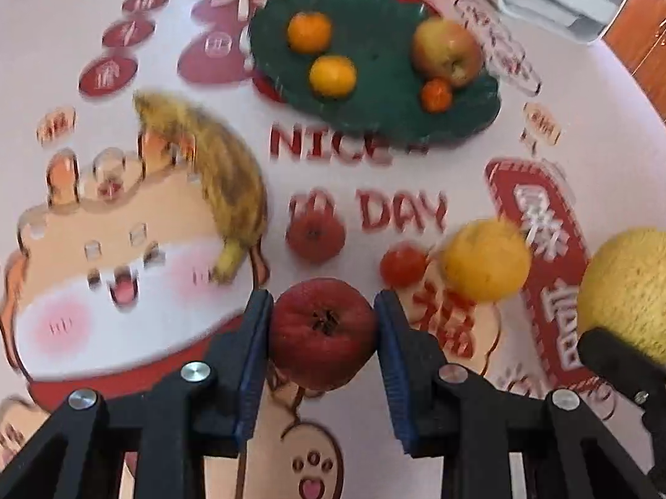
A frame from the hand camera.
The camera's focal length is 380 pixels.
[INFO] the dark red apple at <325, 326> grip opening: 3.2 centimeters.
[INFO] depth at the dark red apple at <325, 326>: 10.3 centimeters.
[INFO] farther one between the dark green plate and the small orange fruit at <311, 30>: The dark green plate.
